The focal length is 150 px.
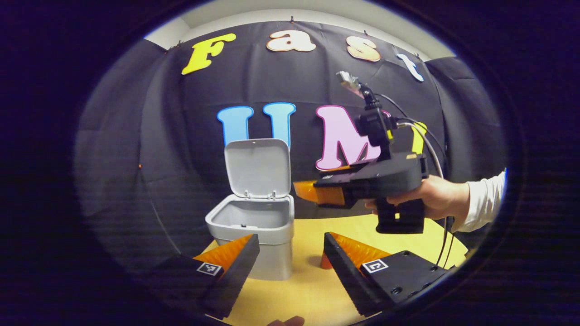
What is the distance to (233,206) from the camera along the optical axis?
44.3cm

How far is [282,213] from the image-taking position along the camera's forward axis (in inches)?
18.28

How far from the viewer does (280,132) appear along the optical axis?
1.855 ft

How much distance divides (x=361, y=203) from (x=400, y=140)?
43.3 centimetres

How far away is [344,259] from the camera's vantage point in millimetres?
83

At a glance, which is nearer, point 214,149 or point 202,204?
point 214,149

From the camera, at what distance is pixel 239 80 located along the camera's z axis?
51.0 cm

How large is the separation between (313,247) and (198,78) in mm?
1045

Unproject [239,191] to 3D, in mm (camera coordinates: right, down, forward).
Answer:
(-169, 94, 458)

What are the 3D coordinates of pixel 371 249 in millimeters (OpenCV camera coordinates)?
(66, 77, 87)

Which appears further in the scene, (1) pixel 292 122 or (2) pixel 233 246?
(1) pixel 292 122

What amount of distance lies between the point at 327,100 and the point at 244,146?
0.40 meters

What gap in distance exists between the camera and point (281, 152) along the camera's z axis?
0.40m

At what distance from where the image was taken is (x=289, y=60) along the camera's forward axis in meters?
0.49

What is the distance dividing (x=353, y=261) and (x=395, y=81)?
892 mm

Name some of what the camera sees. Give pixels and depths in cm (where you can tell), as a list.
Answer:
- bin (273,252): 28.0 cm
- white sleeve (483,199)
- table (308,290)

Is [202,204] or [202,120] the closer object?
[202,120]

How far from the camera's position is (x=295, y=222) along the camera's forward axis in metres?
0.70
